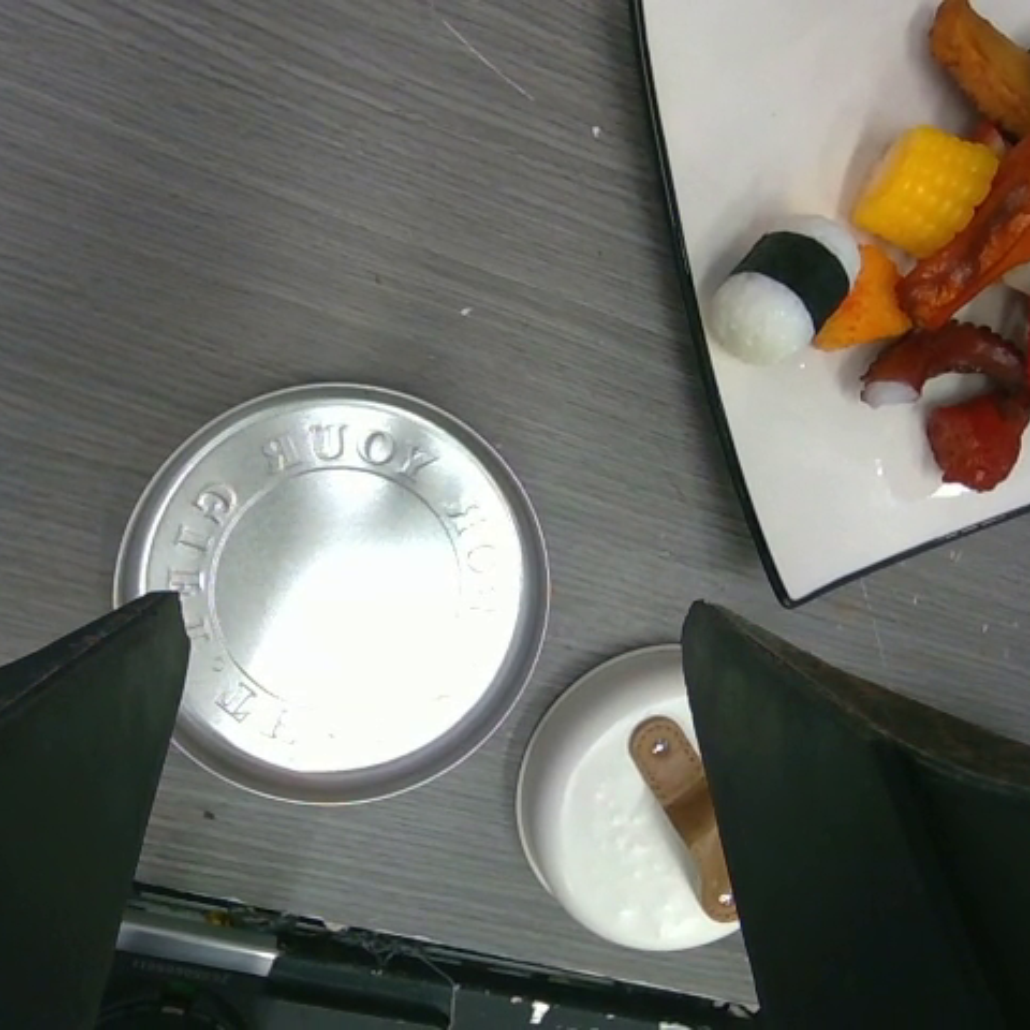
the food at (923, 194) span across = 0.031 m
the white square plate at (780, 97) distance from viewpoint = 0.271 m
